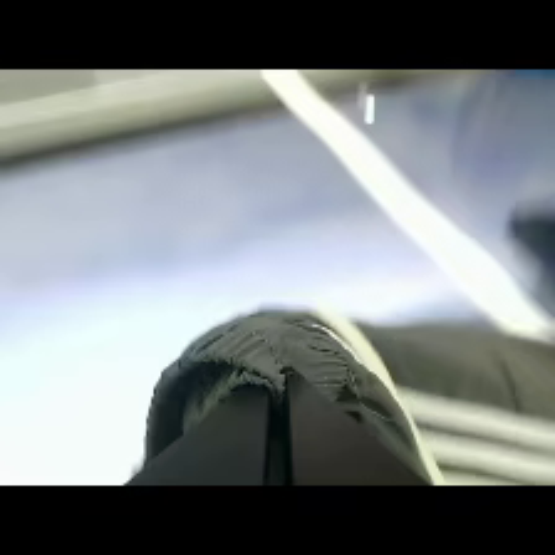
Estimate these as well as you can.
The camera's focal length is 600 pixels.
* **estimated depth of pixel (486,189):** 65.7 cm
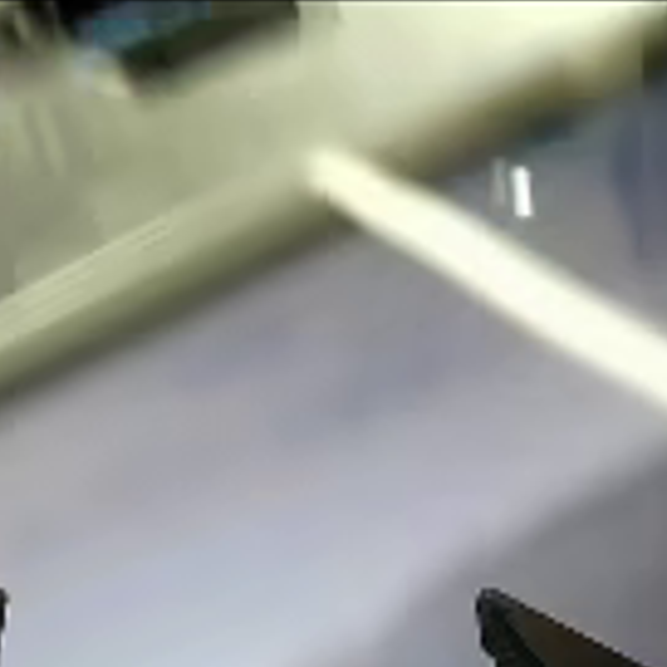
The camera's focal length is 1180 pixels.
* **estimated depth of pixel (169,541):** 70.6 cm
